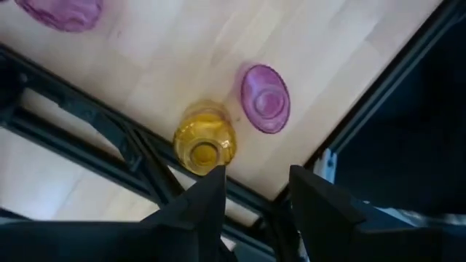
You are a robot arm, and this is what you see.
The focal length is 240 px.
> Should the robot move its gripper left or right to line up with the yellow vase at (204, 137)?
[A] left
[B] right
[A]
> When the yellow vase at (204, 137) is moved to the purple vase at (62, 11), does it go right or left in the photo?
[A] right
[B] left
[B]
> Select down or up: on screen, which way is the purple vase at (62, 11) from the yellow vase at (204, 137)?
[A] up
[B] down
[A]
